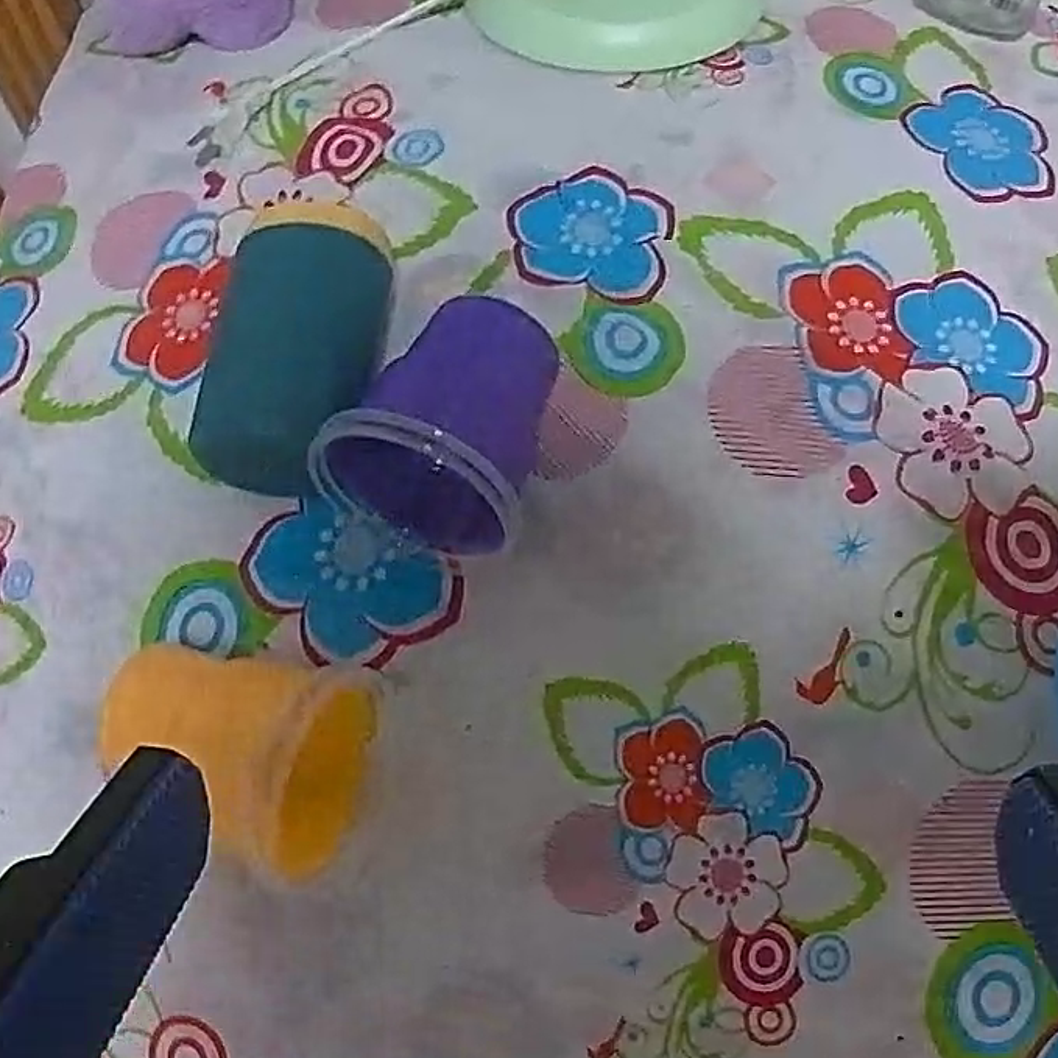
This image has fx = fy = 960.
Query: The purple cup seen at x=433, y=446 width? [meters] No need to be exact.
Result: 0.06 meters
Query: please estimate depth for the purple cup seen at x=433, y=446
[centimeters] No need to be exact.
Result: 29 centimeters
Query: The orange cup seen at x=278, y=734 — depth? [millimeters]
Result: 252 millimeters
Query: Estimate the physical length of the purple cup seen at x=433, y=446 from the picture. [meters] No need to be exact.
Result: 0.09 meters
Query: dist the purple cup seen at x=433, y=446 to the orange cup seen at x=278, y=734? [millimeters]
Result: 99 millimeters
